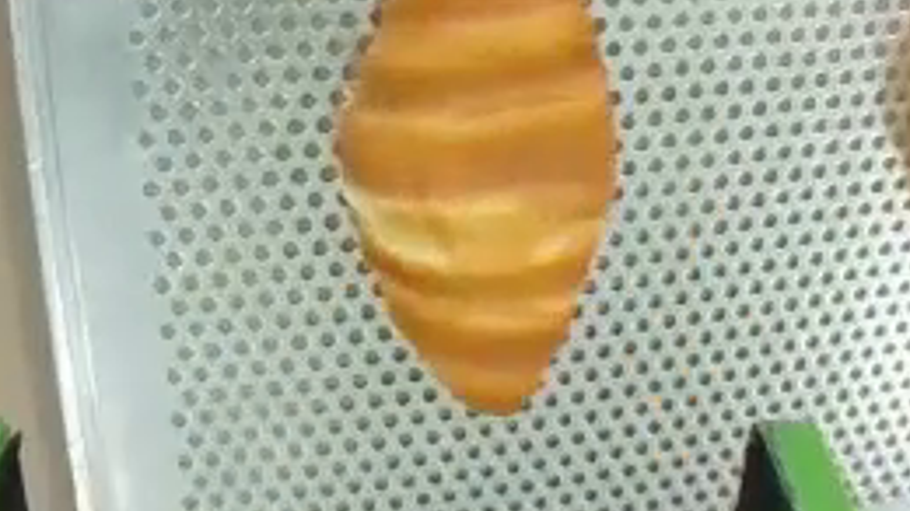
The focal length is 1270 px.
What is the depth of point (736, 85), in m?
0.356
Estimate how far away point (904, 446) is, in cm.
39.1
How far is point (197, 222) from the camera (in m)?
0.341
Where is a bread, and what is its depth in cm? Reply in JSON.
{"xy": [477, 120], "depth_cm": 30.2}
